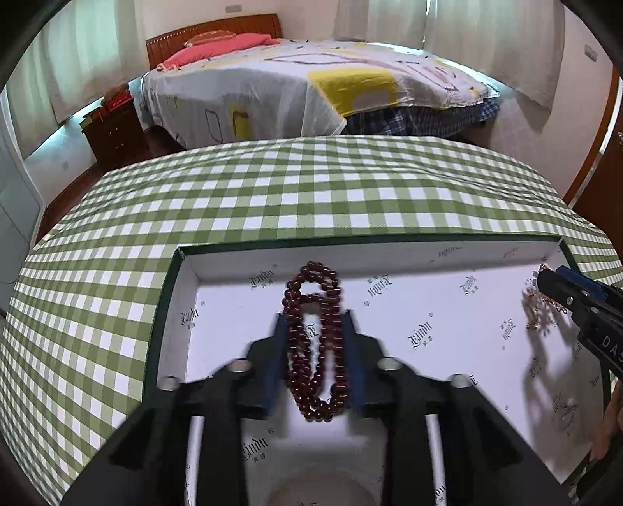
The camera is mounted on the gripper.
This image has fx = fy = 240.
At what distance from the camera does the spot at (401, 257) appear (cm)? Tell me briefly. The spot at (401, 257) sits 14.8 cm from the camera.
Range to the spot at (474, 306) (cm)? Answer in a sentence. The camera sees the spot at (474, 306) at a depth of 14.2 cm.
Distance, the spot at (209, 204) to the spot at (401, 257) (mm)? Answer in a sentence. A straight line from the spot at (209, 204) to the spot at (401, 257) would be 177 mm long.
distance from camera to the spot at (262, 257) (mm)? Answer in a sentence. The camera is separated from the spot at (262, 257) by 141 mm.
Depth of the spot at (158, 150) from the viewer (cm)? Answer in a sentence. From where the picture was taken, the spot at (158, 150) is about 138.4 cm away.
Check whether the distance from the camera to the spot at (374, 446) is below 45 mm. Nope.
